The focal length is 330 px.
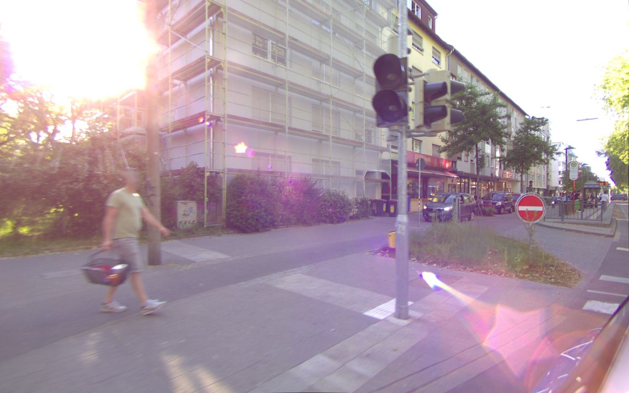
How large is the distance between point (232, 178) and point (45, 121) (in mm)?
30730

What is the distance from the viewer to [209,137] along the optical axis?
44.1 ft

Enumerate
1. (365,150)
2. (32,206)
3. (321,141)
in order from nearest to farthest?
1. (32,206)
2. (321,141)
3. (365,150)

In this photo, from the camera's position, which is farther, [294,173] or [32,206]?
[294,173]

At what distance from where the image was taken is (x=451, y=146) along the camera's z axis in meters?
25.1

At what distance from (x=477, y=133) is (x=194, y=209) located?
19.7 metres

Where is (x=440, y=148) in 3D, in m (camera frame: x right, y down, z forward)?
(10.28, -3.34, 25.64)

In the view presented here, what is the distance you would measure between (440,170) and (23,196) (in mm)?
25659

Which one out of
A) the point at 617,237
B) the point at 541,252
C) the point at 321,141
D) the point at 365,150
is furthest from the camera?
the point at 365,150

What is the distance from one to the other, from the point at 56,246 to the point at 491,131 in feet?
83.8

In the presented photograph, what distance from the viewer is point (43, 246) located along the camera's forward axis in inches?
320

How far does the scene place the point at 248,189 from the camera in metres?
11.9

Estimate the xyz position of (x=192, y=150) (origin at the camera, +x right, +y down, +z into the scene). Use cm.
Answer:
(-523, -179, 1440)

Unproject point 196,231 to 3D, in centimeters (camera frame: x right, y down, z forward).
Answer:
(-387, 125, 1106)

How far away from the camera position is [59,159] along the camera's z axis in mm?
8916

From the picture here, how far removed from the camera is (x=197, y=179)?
11.8 m

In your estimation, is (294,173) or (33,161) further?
(294,173)

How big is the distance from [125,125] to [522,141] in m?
38.4

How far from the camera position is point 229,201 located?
1197 centimetres

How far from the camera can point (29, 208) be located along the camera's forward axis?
8499 mm

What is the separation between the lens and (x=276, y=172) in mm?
14143

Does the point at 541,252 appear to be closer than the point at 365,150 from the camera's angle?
Yes

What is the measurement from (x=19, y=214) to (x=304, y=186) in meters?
9.47
